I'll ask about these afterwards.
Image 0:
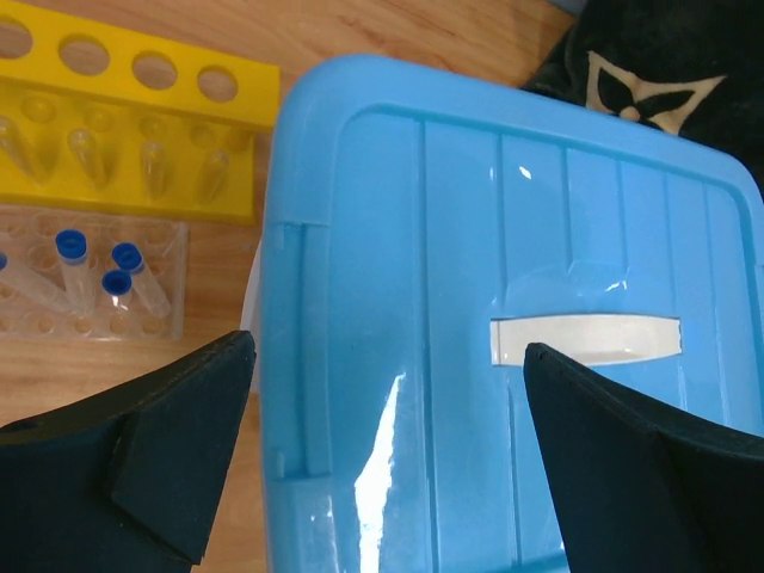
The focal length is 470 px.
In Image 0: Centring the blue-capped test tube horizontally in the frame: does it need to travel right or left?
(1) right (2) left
1
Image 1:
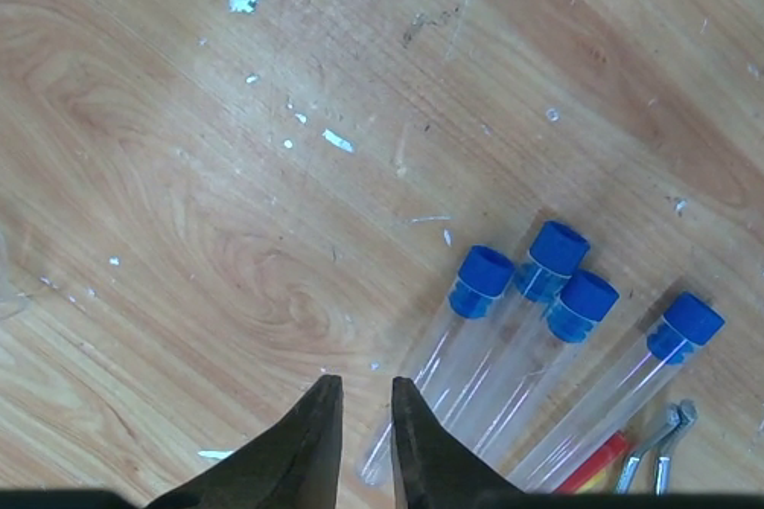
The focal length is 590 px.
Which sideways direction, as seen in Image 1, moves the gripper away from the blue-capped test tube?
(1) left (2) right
1
